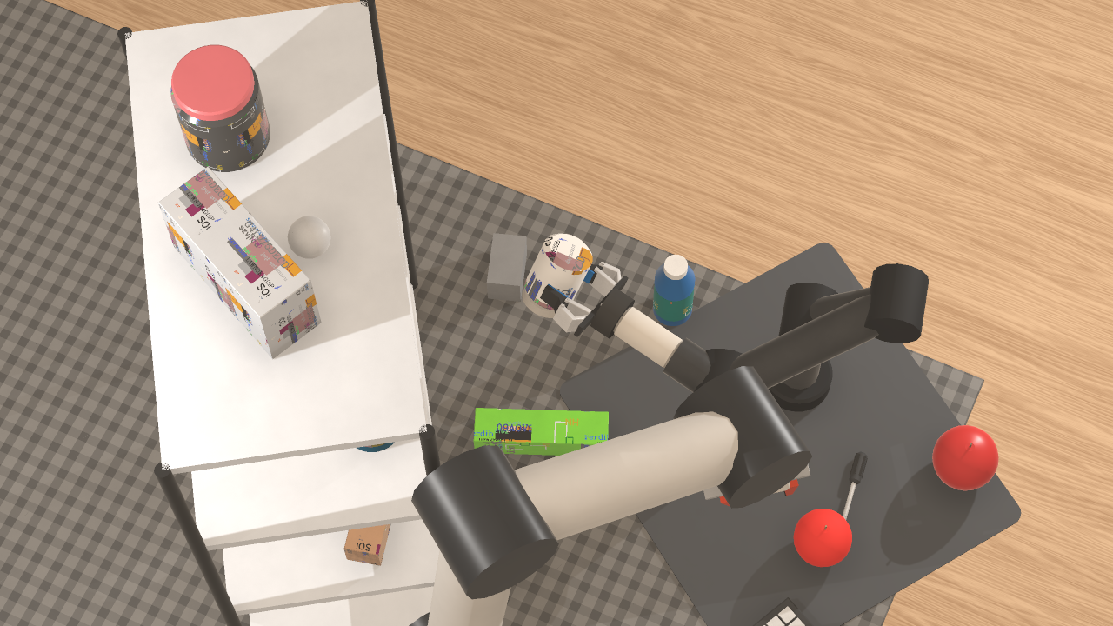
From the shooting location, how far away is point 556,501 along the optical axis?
228.3 cm

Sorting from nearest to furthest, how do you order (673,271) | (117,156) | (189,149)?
(189,149) < (673,271) < (117,156)

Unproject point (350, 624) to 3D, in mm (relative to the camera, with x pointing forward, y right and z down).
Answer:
(2852, -255, 386)

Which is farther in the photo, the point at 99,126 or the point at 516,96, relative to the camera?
the point at 516,96

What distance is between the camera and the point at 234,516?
95.81 inches

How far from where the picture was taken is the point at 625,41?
4.08m

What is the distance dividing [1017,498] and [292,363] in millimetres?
1780

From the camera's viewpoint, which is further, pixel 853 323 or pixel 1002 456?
pixel 1002 456

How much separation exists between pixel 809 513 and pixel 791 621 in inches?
5.32

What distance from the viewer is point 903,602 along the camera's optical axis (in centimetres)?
363.8

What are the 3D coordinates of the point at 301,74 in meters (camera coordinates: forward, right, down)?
(2.398, -0.266, -0.249)

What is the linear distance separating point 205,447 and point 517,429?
76.0cm

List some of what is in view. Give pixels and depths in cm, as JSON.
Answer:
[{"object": "jar", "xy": [220, 108], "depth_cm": 224.6}, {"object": "block", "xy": [507, 267], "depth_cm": 301.9}]

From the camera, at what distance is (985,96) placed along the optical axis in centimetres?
402.2

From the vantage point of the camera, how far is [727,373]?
8.013ft

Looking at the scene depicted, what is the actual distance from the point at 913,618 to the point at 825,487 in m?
0.77

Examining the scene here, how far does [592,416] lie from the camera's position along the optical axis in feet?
9.62

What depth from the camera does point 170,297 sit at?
2.29 meters
